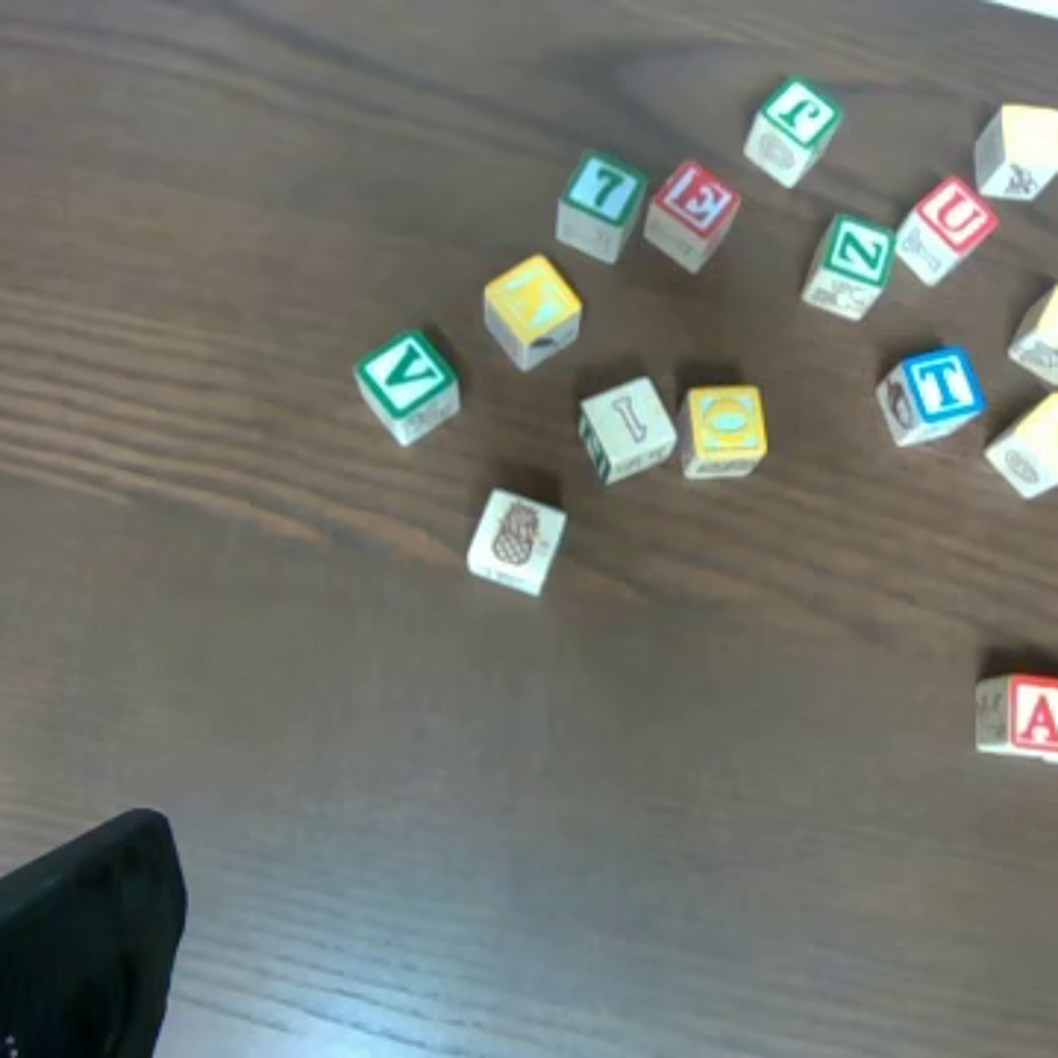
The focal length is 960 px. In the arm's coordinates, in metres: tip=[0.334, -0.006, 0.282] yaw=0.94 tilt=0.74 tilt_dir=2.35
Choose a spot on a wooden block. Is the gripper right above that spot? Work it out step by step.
Wooden block: at (530, 307)
Where the gripper would land: (518, 814)
Offset right in the picture: about -0.004 m
Offset up in the picture: about 0.199 m
Picture right, in the arm's axes = (cos(yaw), sin(yaw)) = (cos(0.94), sin(0.94)) = (0.590, 0.808)
Picture up, in the arm's axes = (-sin(yaw), cos(yaw)) = (-0.808, 0.590)
Move = offset right * picture right + offset up * picture up = -0.004 * (0.590, 0.808) + 0.199 * (-0.808, 0.590) = (-0.163, 0.114) m
New position = tip + move = (0.334, -0.006) + (-0.163, 0.114) = (0.171, 0.108) m
Distance to move = sqrt((-0.163)^2 + 0.114^2) = 0.199 m
Lined up (within 0.02 m)? 0.199 >= 0.02, so no
